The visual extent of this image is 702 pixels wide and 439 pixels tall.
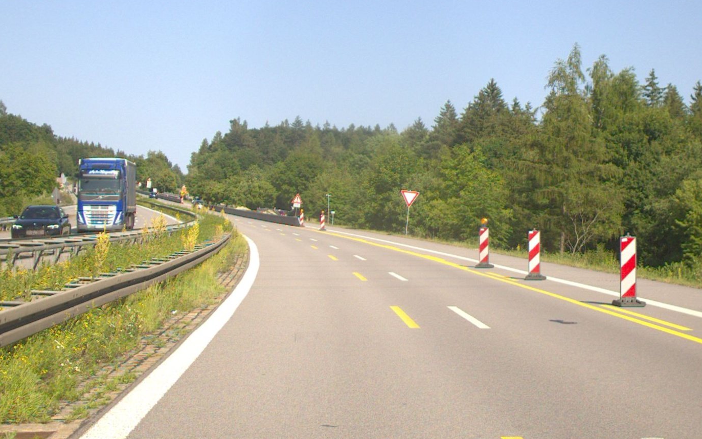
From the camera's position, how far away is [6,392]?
12718 mm

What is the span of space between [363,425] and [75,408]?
2450 millimetres

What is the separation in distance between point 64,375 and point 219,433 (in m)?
3.06

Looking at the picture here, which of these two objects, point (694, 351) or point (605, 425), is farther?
point (694, 351)

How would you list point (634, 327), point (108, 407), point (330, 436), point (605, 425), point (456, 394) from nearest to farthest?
point (330, 436), point (605, 425), point (108, 407), point (456, 394), point (634, 327)

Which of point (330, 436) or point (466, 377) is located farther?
point (466, 377)

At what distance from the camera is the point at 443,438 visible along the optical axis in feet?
40.5

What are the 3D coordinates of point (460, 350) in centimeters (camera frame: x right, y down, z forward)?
(127, 150, 2022)

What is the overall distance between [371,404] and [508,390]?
166cm

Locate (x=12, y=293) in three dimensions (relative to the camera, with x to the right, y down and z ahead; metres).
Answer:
(-3.08, 0.67, 15.91)

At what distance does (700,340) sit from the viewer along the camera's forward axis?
2210 cm

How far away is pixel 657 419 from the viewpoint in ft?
44.3

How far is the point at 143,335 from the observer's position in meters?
20.6

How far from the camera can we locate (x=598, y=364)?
18628mm

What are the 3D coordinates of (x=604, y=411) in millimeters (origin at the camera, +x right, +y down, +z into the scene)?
(2034, 1530, 14078)

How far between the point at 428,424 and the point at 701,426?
203 cm

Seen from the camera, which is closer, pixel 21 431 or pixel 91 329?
pixel 21 431

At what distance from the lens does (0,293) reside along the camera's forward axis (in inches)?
639

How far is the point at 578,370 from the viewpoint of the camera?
58.1 ft

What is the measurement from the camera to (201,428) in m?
12.8

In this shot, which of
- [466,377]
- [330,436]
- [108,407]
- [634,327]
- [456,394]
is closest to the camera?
[330,436]

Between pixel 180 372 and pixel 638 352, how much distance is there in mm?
5774

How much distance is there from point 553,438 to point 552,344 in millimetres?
9186
